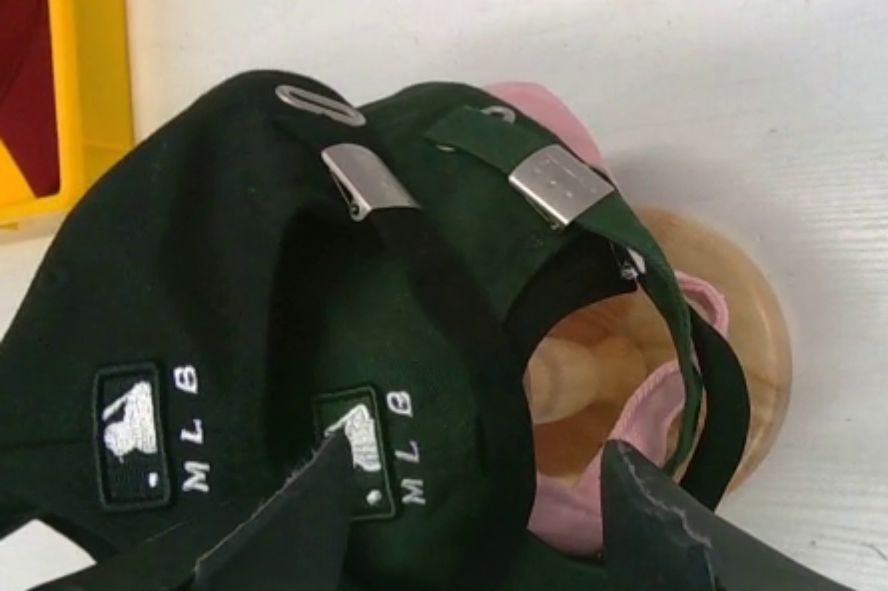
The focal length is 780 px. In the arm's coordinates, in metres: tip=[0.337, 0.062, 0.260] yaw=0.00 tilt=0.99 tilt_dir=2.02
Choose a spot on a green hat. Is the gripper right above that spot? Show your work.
Green hat: at (300, 266)
Where the gripper would land: (540, 443)
Gap right in the picture ≈ -0.047 m
Gap up in the picture ≈ 0.039 m
Picture right, in the arm's axes = (cos(yaw), sin(yaw)) = (cos(0.00), sin(0.00)) = (1.000, 0.000)
Picture up, in the arm's axes = (-sin(yaw), cos(yaw)) = (0.000, 1.000)
Move = gap right · picture right + gap up · picture up = -0.047 · (1.000, 0.000) + 0.039 · (0.000, 1.000) = (-0.047, 0.039) m
Goal = tip + move = (0.337, 0.062) + (-0.047, 0.039) = (0.290, 0.101) m
Distance to move = √((-0.047)² + 0.039²) = 0.061 m
Lined up (within 0.02 m)? 0.061 ≥ 0.02, so no
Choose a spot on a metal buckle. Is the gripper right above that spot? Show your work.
Metal buckle: at (557, 182)
Where the gripper would land: (540, 443)
Gap right in the picture ≈ -0.009 m, after correcting for the viewing angle (in raw pixels, the point is right of the landing spot)
Gap up in the picture ≈ 0.061 m
Picture right, in the arm's axes = (cos(yaw), sin(yaw)) = (cos(0.00), sin(0.00)) = (1.000, 0.000)
Picture up, in the arm's axes = (-sin(yaw), cos(yaw)) = (0.000, 1.000)
Move = gap right · picture right + gap up · picture up = -0.009 · (1.000, 0.000) + 0.061 · (0.000, 1.000) = (-0.009, 0.061) m
Goal = tip + move = (0.337, 0.062) + (-0.009, 0.061) = (0.328, 0.123) m
Distance to move = √((-0.009)² + 0.061²) = 0.062 m
Lined up (within 0.02 m)? 0.062 ≥ 0.02, so no
